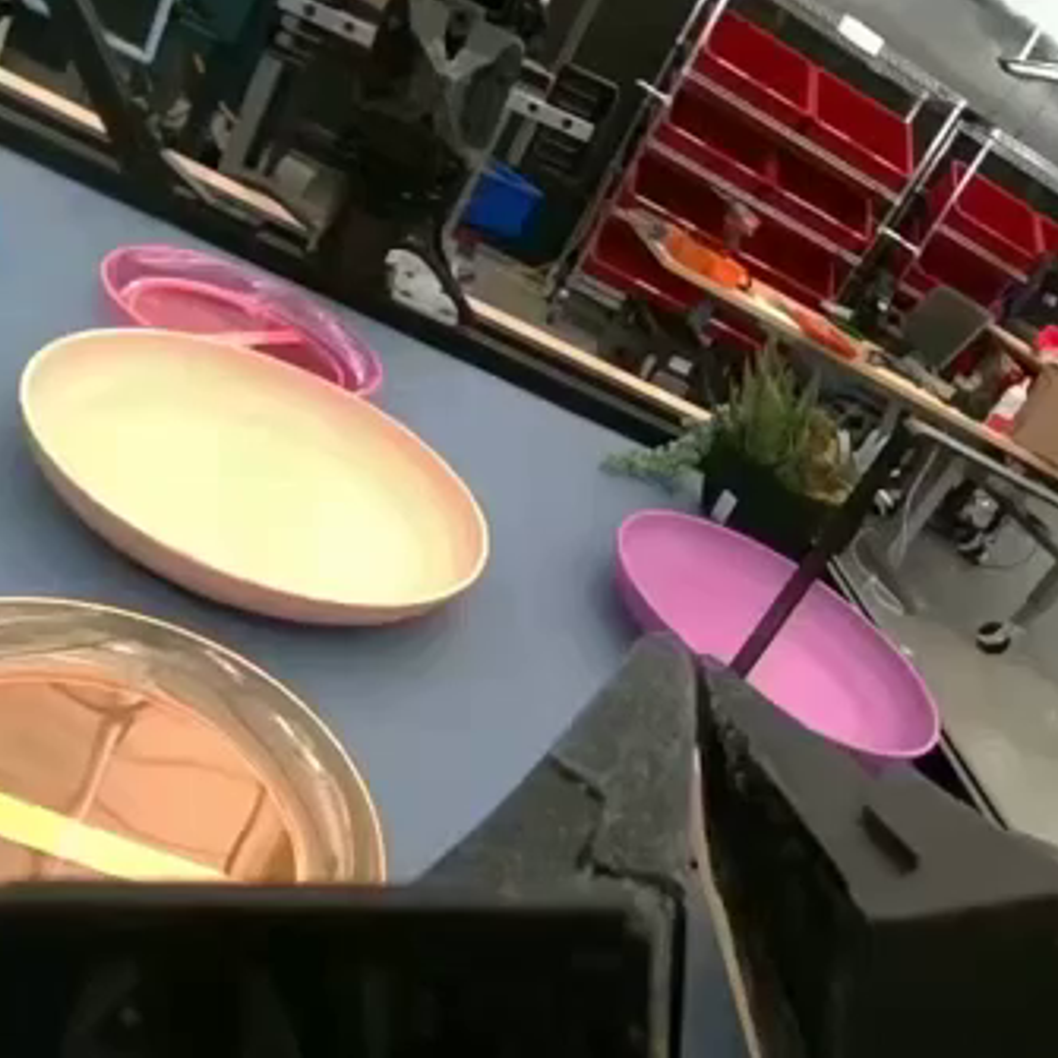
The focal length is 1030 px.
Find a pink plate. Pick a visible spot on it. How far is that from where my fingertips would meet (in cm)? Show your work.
Where the fingertips would meet: at (677, 672), depth ~ 10.9 cm
Pink plate: at (181, 288), depth ~ 57.6 cm
Forward = object depth - fingertip depth = 57.6 - 10.9 = 46.7 cm
Right of the fingertips ~ -23.3 cm
Down from the fingertips ~ -13.5 cm
Distance = sqrt(forward**2 + right**2 + down**2) = sqrt(46.7**2 + (-23.3)**2 + (-13.5)**2) = 53.9 cm
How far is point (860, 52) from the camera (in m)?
4.15
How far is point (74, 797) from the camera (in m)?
0.27
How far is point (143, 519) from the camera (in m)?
0.38
